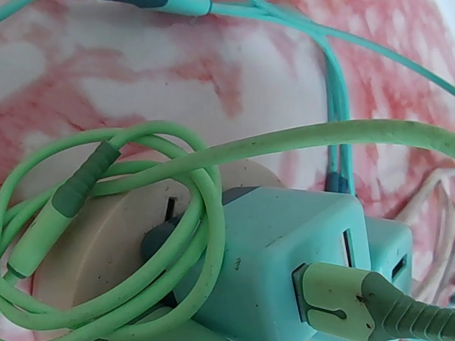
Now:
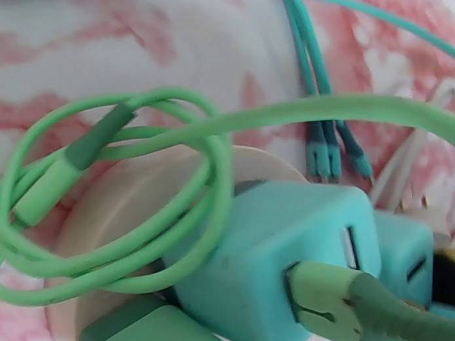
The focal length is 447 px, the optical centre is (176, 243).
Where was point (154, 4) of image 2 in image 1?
[233, 60]
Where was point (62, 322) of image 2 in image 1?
hidden
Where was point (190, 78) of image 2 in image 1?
[248, 132]
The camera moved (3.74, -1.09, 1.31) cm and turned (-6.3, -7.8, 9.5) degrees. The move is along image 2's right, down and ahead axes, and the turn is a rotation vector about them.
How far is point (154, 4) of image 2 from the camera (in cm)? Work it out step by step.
Match in image 1: (233, 60)
Lens distortion: too large to triangulate
Estimated depth ≈ 13.7 cm
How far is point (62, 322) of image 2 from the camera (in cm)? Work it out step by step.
Match in image 1: hidden, so can't triangulate
Estimated depth ≈ 13.1 cm
